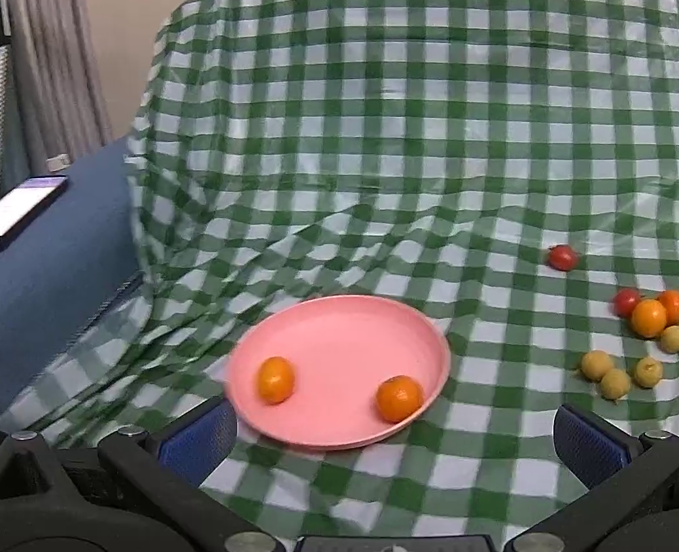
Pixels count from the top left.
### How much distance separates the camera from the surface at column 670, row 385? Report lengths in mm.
360 millimetres.

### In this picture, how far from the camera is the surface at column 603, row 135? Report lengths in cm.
59.1 centimetres.

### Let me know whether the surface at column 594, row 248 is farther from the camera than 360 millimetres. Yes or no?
Yes.

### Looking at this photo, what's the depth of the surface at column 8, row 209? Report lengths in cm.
46.3 centimetres.

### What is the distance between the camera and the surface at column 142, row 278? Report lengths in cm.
59.3 centimetres.

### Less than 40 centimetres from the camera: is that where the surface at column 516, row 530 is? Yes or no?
Yes.

